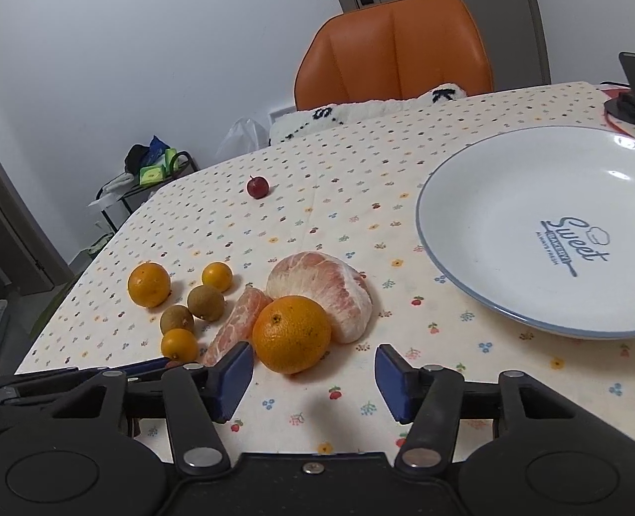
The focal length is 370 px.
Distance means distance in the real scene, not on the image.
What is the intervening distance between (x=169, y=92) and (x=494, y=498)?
2.003 m

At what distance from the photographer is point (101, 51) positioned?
152.0 centimetres

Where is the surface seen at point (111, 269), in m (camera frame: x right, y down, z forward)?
(-0.247, 0.014, 0.400)

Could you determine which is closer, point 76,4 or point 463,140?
point 463,140

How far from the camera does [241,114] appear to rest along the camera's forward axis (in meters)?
1.714

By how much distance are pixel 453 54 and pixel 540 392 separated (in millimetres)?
701

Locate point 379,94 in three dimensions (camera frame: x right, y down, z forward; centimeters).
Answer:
(14.1, -36.8, 77.9)

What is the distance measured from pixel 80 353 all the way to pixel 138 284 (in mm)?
97

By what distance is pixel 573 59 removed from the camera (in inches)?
41.26

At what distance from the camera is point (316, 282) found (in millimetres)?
228

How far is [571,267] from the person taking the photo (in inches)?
6.99

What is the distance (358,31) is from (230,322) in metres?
0.770

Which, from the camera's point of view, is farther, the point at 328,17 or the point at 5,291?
the point at 5,291

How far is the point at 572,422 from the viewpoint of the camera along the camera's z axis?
5.7cm

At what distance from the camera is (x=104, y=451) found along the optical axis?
5.0 cm

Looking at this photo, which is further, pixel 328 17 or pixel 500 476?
pixel 328 17

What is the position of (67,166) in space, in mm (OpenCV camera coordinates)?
(-1637, -605, 1999)

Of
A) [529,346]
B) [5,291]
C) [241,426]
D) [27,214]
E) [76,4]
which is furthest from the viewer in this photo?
[5,291]

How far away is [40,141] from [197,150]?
4.014 ft

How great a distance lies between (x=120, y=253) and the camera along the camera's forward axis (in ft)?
1.418

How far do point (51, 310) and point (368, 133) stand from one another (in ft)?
8.574

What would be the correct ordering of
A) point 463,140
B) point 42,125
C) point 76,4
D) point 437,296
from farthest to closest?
point 42,125 → point 76,4 → point 463,140 → point 437,296

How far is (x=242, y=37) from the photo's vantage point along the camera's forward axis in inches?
57.92
